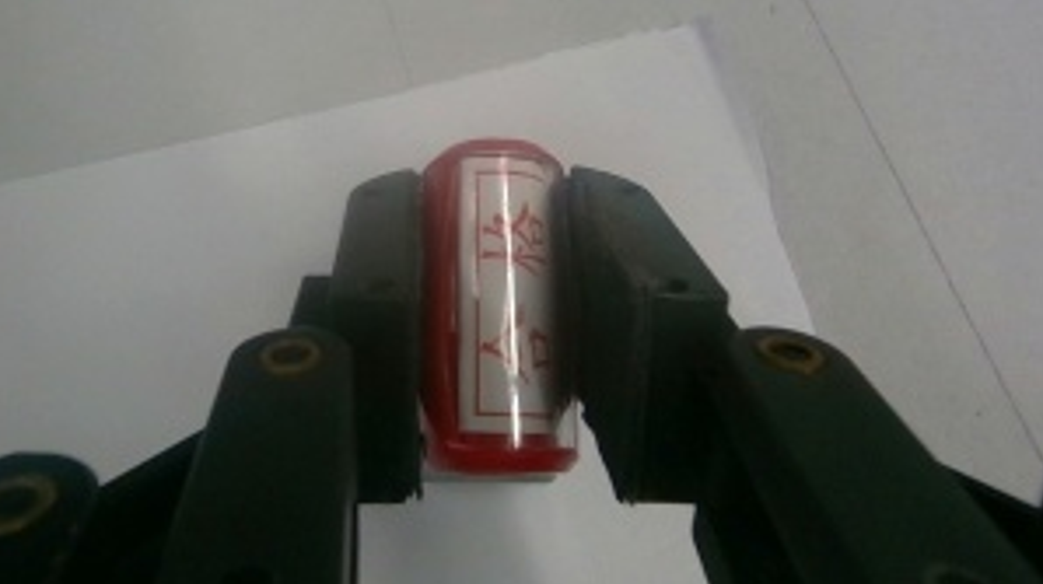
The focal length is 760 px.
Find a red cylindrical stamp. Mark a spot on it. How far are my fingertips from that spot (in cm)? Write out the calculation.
Where the fingertips would meet: pixel (485, 235), depth ~ 11.2 cm
Red cylindrical stamp: pixel (495, 389), depth ~ 8.6 cm
Forward = object depth - fingertip depth = 8.6 - 11.2 = -2.6 cm
Right of the fingertips ~ -0.1 cm
Down from the fingertips ~ 1.6 cm
Straight-line distance = sqrt(forward**2 + right**2 + down**2) = sqrt((-2.6)**2 + (-0.1)**2 + 1.6**2) = 3.1 cm
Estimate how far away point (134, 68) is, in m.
0.158
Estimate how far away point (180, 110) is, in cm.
15.5
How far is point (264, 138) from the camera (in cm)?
15.2
